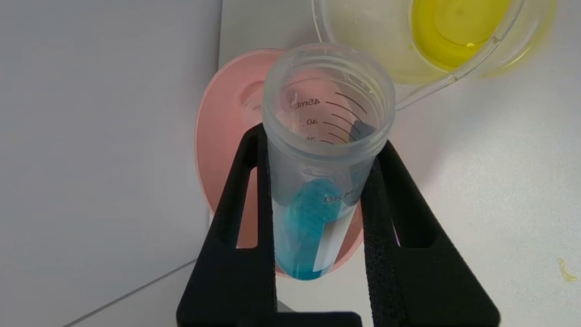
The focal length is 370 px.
[request] Need the closer of the tube at (314, 213) and the small yellow drip at (563, 270) to the camera.
[reply] tube
[request] Looking at this photo, what's the depth of the spot at pixel (333, 56)? (in mm) Just the number.
[reply] 111
[request] How much farther from the viewer is the spot at pixel (567, 28) than the spot at pixel (229, 221)? (in mm) Just the number.
[reply] 102
[request] How far away from the viewer does the spot at pixel (71, 183) sit? (in mm) Just the number.
[reply] 278
[request] If you measured from the camera, would the spot at pixel (321, 164) or the spot at pixel (52, 310) be closer?
[reply] spot at pixel (321, 164)
[request] What distance separates the spot at pixel (149, 57) from the camera? (in mm) Just the number.
[reply] 294
[request] Give me the direct distance from the small yellow drip at (563, 270) to the tube at (314, 213). (in mm) Just the number.
[reply] 189
